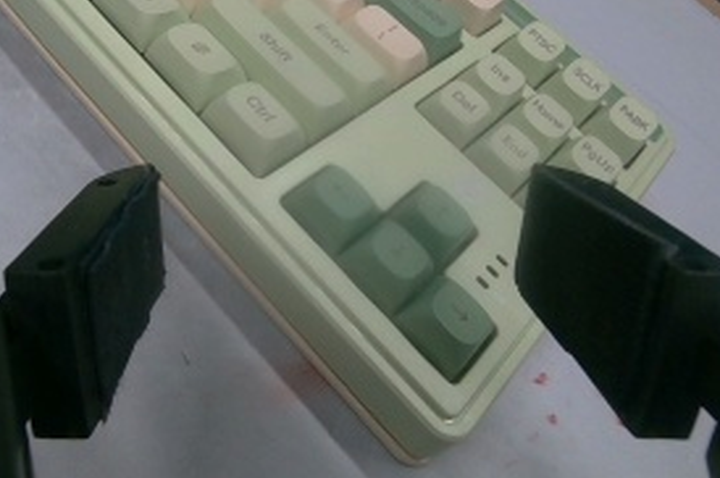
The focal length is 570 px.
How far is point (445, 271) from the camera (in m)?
0.141
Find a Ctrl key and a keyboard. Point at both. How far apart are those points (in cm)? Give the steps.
Ctrl key: at (248, 119), depth ≈ 14.0 cm
Keyboard: at (303, 56), depth ≈ 15.8 cm
Gap across the image ≈ 2.4 cm
Depth gap = 15.8 - 14.0 = 1.8 cm
Distance = √(gap across the image² + depth gap²) = √(2.4² + 1.8²) = 3.0 cm
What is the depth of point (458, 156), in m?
0.164
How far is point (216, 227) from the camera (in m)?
0.141
